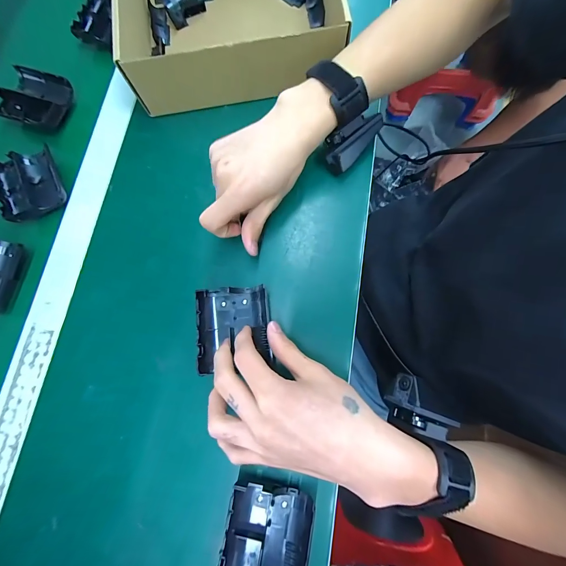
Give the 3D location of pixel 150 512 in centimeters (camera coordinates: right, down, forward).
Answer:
(-12.0, 20.7, 27.4)

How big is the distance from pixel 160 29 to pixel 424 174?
840mm

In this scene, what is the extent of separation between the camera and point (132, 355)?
11.65 inches

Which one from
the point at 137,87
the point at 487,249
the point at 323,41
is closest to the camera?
the point at 487,249

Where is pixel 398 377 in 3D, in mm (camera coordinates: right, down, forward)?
(99, 81, 256)

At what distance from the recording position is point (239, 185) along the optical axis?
0.252m

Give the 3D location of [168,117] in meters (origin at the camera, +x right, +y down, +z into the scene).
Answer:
(-0.138, -0.200, 0.350)

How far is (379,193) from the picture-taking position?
3.419ft

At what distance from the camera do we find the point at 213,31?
1.256ft

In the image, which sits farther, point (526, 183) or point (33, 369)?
point (33, 369)

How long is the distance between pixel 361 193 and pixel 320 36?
156mm

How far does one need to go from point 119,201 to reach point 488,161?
14.74 inches

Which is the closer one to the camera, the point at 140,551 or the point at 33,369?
the point at 140,551

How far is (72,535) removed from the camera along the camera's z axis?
10.45 inches

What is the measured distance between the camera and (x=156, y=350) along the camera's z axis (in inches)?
11.60

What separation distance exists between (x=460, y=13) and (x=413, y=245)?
0.226 metres

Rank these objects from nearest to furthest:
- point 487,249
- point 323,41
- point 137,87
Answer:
point 487,249
point 323,41
point 137,87

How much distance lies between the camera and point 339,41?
28.0 centimetres

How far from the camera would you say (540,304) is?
0.203 meters

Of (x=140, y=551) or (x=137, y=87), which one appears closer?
(x=140, y=551)

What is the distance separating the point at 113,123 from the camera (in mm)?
331

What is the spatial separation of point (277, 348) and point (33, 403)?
0.827ft

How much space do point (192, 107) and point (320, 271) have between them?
248 mm
